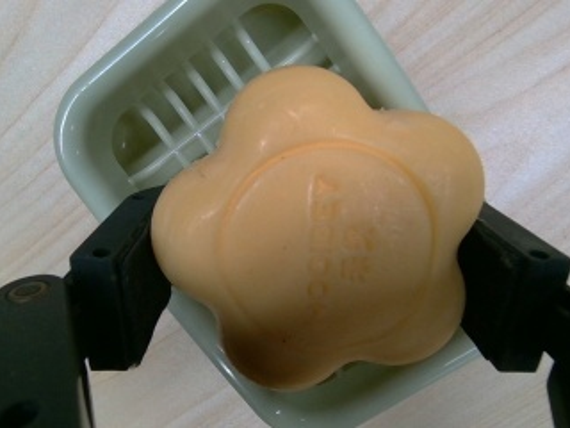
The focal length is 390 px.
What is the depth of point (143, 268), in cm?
7.9
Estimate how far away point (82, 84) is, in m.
0.10
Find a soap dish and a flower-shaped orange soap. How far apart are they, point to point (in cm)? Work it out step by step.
Soap dish: at (145, 104), depth ≈ 10.8 cm
Flower-shaped orange soap: at (312, 223), depth ≈ 6.8 cm
Difference across the image ≈ 5.4 cm
Depth difference = 10.8 − 6.8 = 4.0 cm
Total distance = √(difference across the image² + depth difference²) = √(5.4² + 4.0²) = 6.7 cm
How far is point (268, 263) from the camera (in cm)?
7.0
